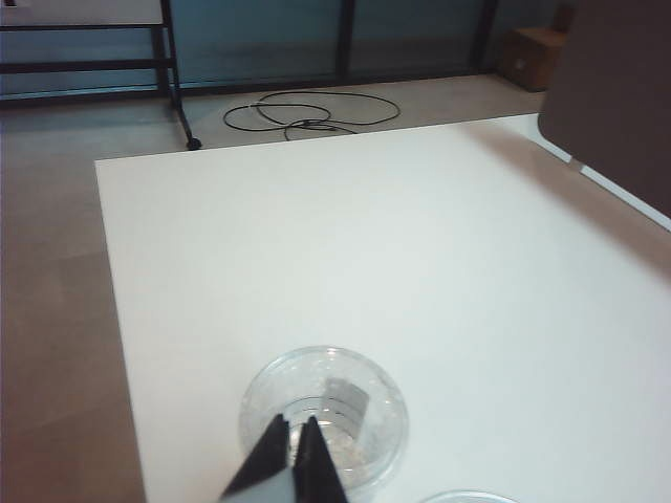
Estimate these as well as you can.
the spot at (561, 174)-the spot at (18, 198) closer to camera: the spot at (561, 174)
the spot at (433, 69)-the spot at (576, 169) closer to camera: the spot at (576, 169)
the spot at (606, 278)-the spot at (326, 61) closer to camera: the spot at (606, 278)
the spot at (11, 361) camera range: 121 cm
Euclidean distance the spot at (576, 169) to the spot at (606, 278): 29 cm
3D distance between the spot at (561, 174) and the spot at (11, 361): 133 cm
line length the spot at (18, 198) to the spot at (326, 61): 181 cm
